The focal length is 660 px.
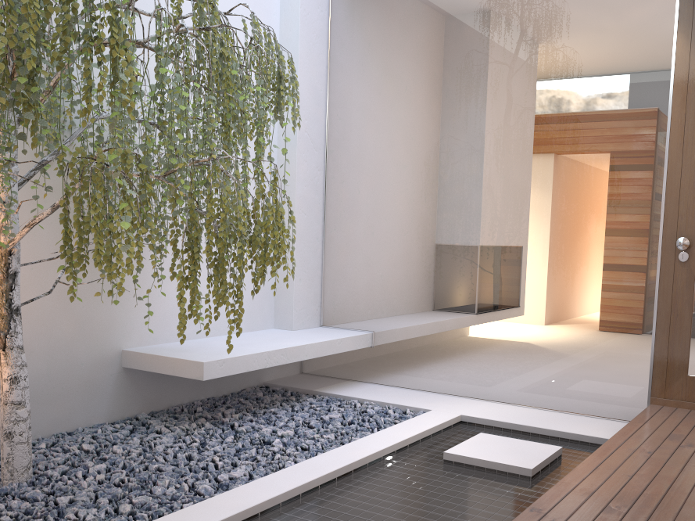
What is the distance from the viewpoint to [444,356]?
4551 millimetres

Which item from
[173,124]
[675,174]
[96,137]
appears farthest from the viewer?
[96,137]

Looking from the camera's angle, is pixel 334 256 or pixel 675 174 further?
pixel 334 256

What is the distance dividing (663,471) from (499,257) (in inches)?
79.7

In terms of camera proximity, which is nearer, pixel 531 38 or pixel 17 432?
pixel 17 432

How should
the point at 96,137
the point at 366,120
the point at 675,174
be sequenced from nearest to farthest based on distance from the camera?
the point at 675,174, the point at 96,137, the point at 366,120

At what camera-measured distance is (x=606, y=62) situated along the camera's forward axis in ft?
12.5

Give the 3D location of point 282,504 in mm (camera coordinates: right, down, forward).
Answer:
(-252, 1032, 2880)

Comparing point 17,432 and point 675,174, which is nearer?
point 17,432

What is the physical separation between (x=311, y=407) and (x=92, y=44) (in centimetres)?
266

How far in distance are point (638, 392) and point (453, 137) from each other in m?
2.11

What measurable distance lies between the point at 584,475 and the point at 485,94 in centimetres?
270

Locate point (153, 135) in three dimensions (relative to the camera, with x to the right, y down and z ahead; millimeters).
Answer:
(-1025, -668, 4017)

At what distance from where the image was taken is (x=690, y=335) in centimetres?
346

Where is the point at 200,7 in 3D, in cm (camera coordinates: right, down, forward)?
(-60, -104, 303)

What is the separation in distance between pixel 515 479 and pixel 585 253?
1.55m

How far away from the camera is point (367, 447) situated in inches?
136

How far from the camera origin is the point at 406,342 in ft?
15.6

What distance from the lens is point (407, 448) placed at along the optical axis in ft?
11.6

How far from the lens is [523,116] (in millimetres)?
4164

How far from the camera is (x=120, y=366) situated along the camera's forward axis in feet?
14.0

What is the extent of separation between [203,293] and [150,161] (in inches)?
74.5

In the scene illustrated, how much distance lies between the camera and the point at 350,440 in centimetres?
372
